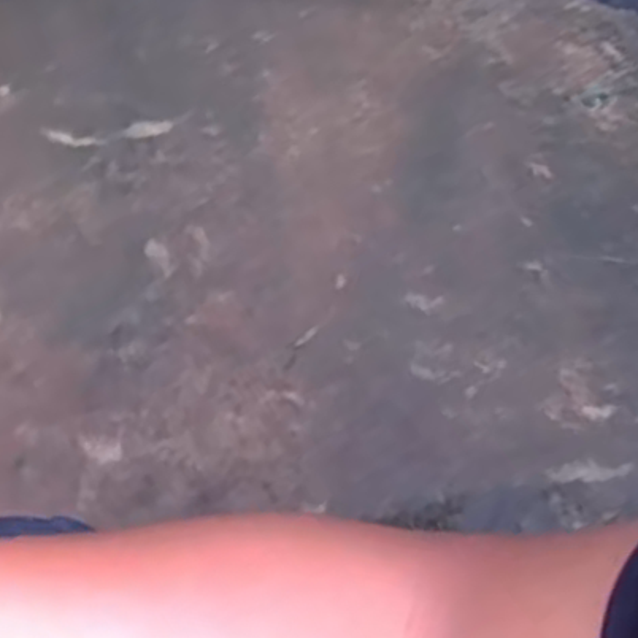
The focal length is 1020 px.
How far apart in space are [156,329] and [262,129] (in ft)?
1.397

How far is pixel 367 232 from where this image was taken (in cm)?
134.7

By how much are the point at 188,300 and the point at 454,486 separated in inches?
15.28

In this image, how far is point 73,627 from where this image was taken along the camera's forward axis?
0.357m

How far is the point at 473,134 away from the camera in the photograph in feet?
4.861

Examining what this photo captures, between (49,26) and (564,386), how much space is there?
1.053 metres

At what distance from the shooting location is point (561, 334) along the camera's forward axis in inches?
48.15

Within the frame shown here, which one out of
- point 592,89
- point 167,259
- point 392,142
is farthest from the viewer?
point 592,89

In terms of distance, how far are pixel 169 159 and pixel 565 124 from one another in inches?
22.88

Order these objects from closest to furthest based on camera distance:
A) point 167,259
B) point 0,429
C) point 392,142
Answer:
point 0,429 → point 167,259 → point 392,142

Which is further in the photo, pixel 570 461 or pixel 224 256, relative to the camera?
pixel 224 256

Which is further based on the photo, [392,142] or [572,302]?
[392,142]

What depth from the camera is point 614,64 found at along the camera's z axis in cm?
159.8

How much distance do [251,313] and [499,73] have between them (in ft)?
2.058

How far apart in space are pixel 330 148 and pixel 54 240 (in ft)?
1.330

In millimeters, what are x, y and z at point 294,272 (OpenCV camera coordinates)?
(-31, -59, 1261)

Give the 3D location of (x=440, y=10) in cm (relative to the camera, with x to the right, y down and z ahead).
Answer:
(19.8, -50.3, 165.1)

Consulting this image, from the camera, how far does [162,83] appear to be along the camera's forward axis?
62.05 inches

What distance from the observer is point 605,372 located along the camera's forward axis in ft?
3.916

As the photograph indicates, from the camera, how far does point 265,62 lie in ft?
5.102

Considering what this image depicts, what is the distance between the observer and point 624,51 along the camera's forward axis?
1621mm

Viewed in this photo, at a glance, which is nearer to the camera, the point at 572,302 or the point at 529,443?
the point at 529,443

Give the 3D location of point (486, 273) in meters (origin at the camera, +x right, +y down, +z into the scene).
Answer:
(0.210, -0.057, 1.281)
